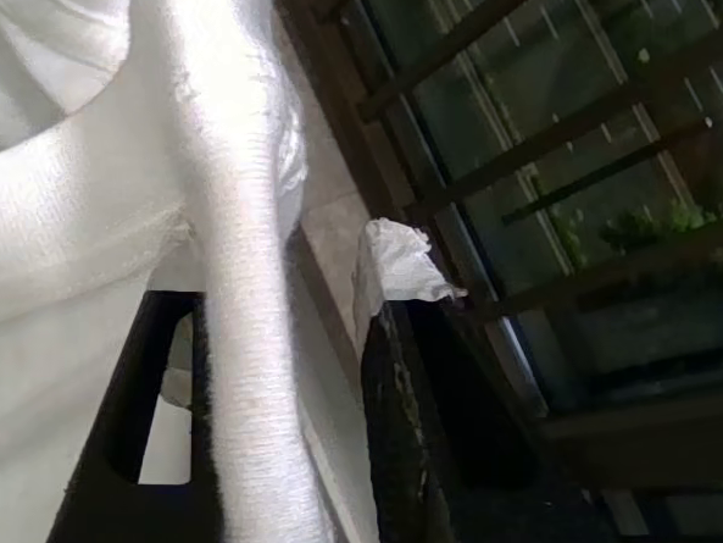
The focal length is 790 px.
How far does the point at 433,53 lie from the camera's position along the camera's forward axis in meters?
0.805

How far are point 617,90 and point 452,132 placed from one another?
0.179 m

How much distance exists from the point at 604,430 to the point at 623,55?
0.336m

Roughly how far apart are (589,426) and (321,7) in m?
0.516

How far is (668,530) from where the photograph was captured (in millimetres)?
799

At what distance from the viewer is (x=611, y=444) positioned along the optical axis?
0.787 meters

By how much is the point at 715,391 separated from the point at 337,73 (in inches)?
19.08

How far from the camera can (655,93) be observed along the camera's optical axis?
0.683 m

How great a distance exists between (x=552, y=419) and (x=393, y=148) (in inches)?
12.82

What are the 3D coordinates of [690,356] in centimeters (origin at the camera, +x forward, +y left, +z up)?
(73.8, -27.9, -7.4)

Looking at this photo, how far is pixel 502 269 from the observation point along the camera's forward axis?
841 mm

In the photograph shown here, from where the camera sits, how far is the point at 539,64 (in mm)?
747

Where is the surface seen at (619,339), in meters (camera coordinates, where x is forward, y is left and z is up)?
(0.779, -0.233, -0.063)

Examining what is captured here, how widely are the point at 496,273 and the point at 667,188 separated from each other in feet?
0.642

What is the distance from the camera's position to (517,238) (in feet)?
2.695

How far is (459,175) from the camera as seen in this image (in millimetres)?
842

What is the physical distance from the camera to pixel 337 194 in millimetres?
869

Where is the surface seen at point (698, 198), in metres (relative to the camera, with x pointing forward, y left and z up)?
(0.687, -0.265, 0.059)
